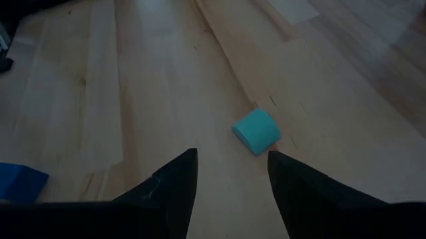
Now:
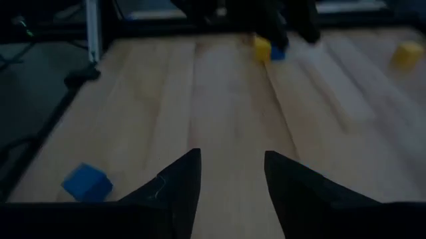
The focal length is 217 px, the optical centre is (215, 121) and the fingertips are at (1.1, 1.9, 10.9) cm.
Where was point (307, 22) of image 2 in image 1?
out of view
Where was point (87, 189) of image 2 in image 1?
[7, 186]
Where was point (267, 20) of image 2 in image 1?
out of view
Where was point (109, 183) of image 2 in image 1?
[43, 174]
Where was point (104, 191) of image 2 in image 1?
[40, 185]
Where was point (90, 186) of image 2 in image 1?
[10, 182]
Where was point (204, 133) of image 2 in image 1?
[142, 95]
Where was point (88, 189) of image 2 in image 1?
[8, 185]
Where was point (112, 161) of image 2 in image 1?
[44, 151]
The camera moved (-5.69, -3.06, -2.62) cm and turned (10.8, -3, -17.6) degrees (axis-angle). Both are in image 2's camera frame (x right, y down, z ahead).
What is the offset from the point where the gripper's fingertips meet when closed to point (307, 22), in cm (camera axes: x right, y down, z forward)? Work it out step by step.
In image 1: out of view, so can't triangulate
Depth by eye: about 22.5 cm
Right of the camera: about 9.7 cm
Down from the camera: about -10.4 cm
Offset = (right, down, depth) - fingertips = (9.7, -10.4, 22.5) - (1.1, 1.9, 10.9) = (8.6, -12.3, 11.6) cm
If I closed now, would that point be between the fingertips? no
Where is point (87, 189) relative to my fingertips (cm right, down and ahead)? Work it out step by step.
In image 1: (7, 186)
Lens distortion: small
Corrected for the turn = (7, 186) rotated by (-10.8, 3, 17.6) degrees = (3, 162)
Shift in x = 3 - 87 = -84 px
Pixels from centre = 3 - 215 = -212 px
Depth = (focal length * move right - pixels from centre * move ahead) / shift = (217 * (-5.69) - (-212) * (-2.62)) / (-84) = (-1234.73 - 555.44) / (-84) = -1790.17 / (-84) = 21.3 cm
Right of the camera: about -12.8 cm
Down from the camera: about 6.7 cm
Offset = (right, down, depth) - fingertips = (-12.8, 6.7, 21.3) - (1.1, 1.9, 10.9) = (-13.9, 4.8, 10.4) cm
If I closed now, would that point be between the fingertips? no
